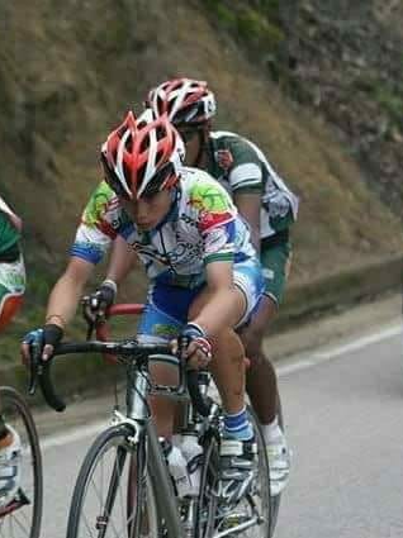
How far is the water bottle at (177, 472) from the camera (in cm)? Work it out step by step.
Edge pixels: (168, 441), (189, 497)
Physical span ~ 21.2 cm
Apparent span = sqrt((189 - 168)**2 + (497 - 441)**2) = 60 px
Focal length ~ 3580 px
Depth = focal length * physical span / apparent span = 3580 * 21.2 / 60 = 1264.9 cm
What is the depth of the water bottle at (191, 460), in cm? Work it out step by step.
Edge pixels: (184, 434), (198, 492)
Physical span ~ 22.1 cm
Apparent span = sqrt((198 - 184)**2 + (492 - 434)**2) = 60 px
Depth = focal length * physical span / apparent span = 3580 * 22.1 / 60 = 1318.6 cm
